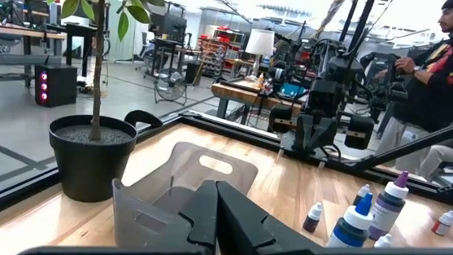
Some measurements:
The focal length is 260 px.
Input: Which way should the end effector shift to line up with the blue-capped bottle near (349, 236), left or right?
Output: Right.
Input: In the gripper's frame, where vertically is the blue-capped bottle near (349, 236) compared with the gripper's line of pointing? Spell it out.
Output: Fourteen centimetres down.
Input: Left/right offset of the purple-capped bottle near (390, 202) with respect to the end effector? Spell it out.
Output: Thirty centimetres right.
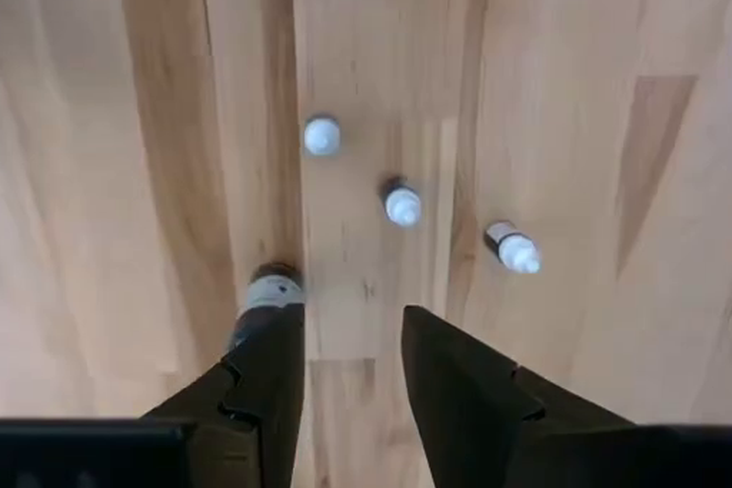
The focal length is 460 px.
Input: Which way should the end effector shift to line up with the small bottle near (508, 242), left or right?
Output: Right.
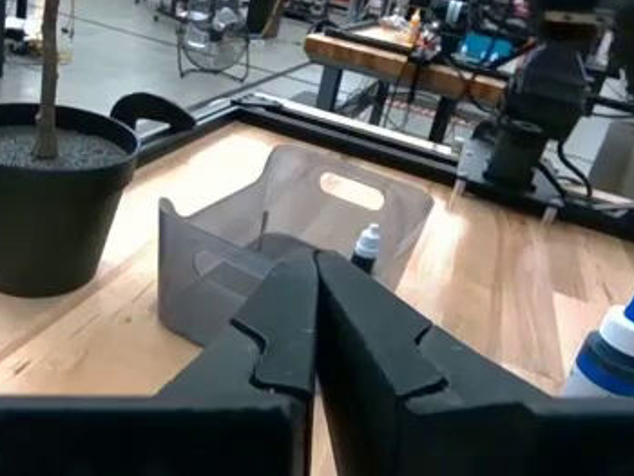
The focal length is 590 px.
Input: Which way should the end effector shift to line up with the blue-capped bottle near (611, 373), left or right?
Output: Right.
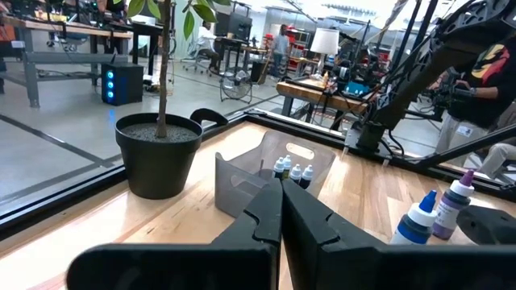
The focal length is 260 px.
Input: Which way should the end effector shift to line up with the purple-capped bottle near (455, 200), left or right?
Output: Right.
